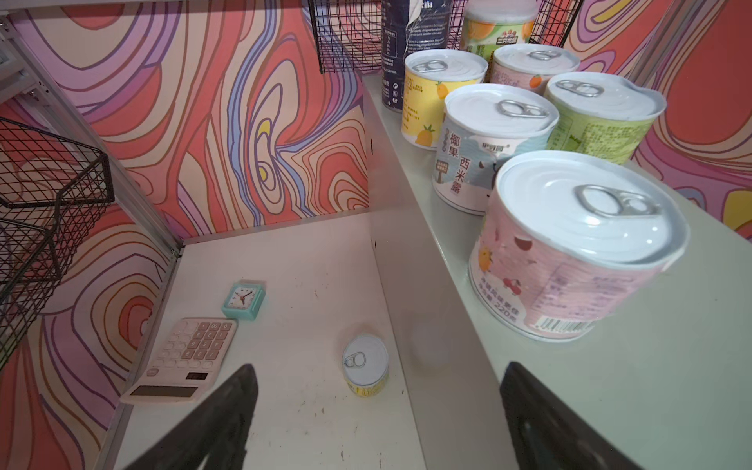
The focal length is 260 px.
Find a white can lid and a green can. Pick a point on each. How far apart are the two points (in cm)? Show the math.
White can lid: pixel (494, 110), depth ≈ 18.2 cm
Green can: pixel (609, 111), depth ≈ 18.2 cm
Gap in the image plane ≈ 7.9 cm
Depth gap = 18.2 - 18.2 = 0.0 cm
Straight-line distance = √(gap in the image plane² + depth gap²) = √(7.9² + 0.0²) = 7.9 cm
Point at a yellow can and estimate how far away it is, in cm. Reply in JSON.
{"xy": [440, 71], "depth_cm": 23.4}
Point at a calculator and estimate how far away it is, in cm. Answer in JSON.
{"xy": [181, 373], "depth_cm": 43.8}
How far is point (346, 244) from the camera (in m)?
0.646
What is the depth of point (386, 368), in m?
0.404
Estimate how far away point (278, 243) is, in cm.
65.3
